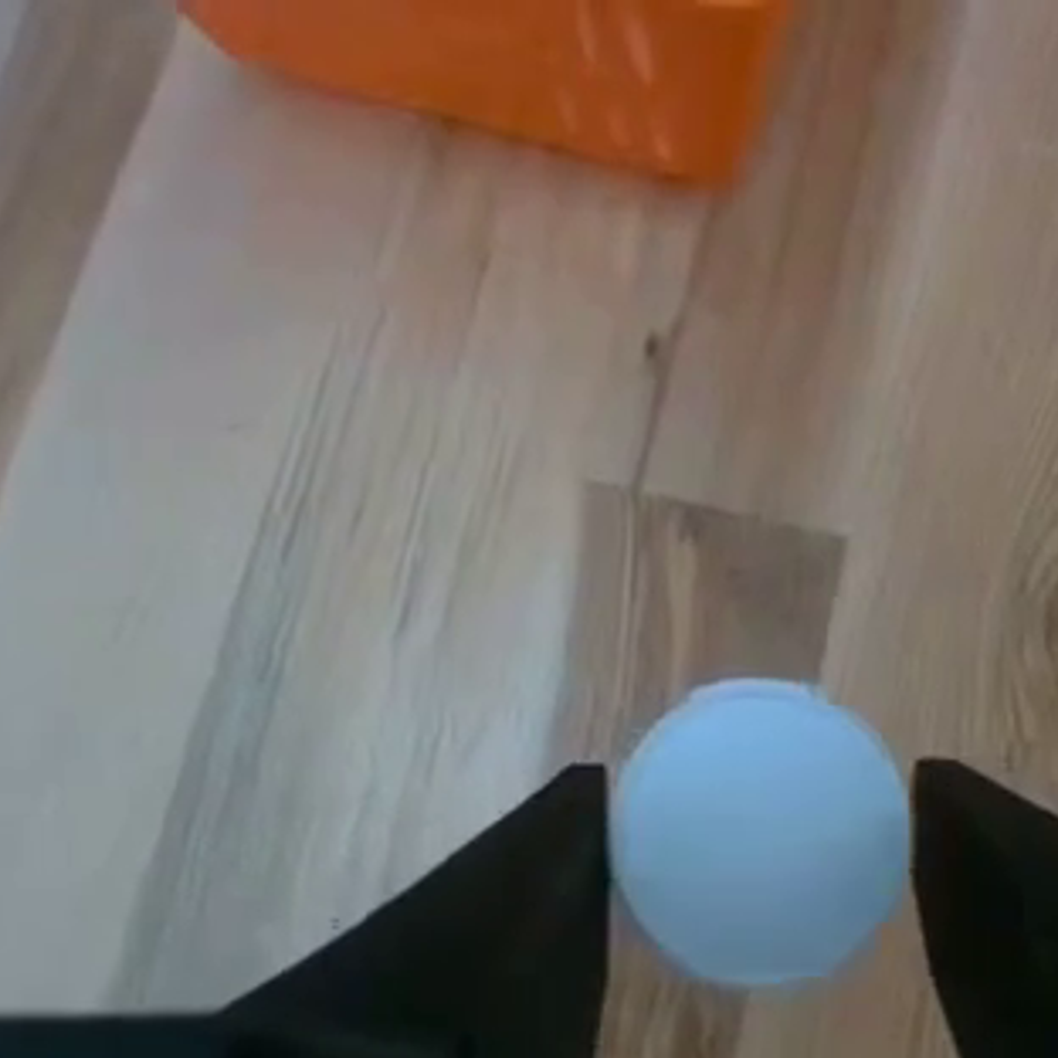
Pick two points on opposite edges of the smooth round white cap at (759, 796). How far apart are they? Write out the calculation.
Actual size ≈ 2.6 cm
Edge pixels: (759, 679), (759, 988)
Size in the image = 988 − 679 = 309 px
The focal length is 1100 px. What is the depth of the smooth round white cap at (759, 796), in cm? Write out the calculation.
Depth = focal length × actual size / size in the image = 1100 × 2.6 / 309 = 9.3 cm
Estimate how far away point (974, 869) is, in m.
0.087
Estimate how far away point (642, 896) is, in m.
0.095
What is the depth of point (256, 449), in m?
0.171
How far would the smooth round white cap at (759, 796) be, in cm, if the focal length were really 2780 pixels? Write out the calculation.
Depth = focal length × actual size / size in the image = 2780 × 2.6 / 309 = 23.4 cm
